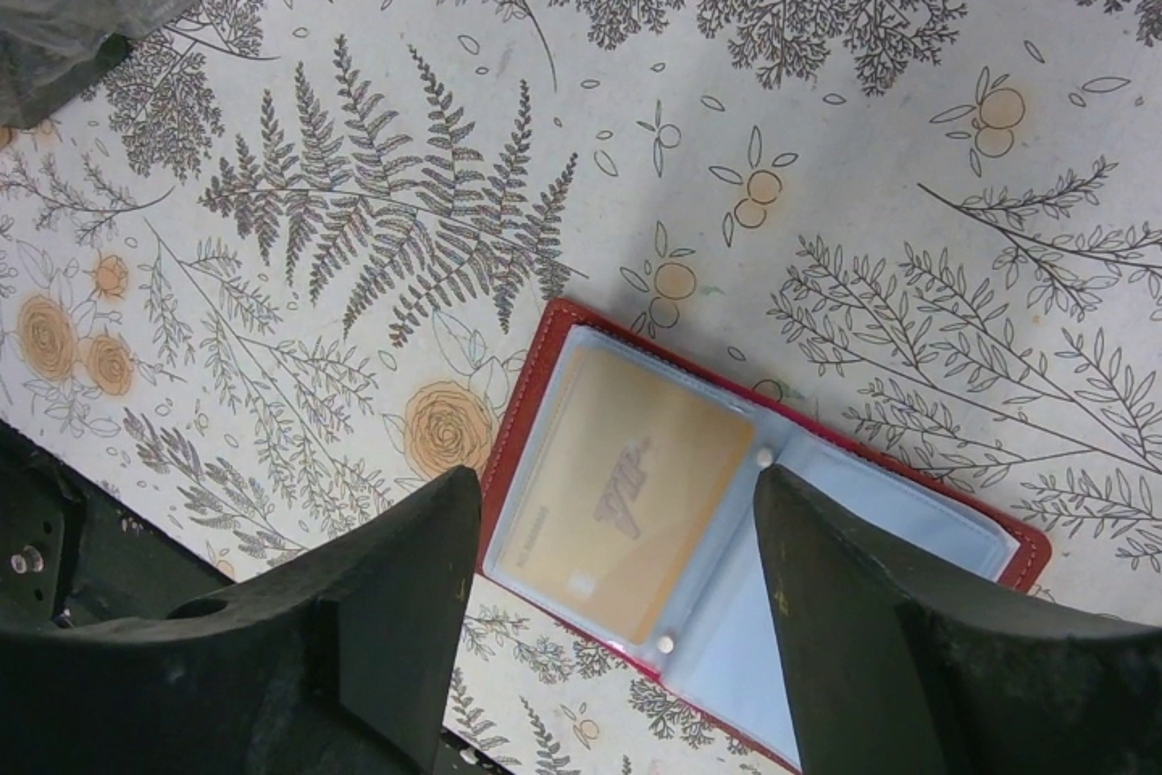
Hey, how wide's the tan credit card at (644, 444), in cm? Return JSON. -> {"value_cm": 6.0}
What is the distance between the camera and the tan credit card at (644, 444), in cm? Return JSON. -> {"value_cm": 21.1}
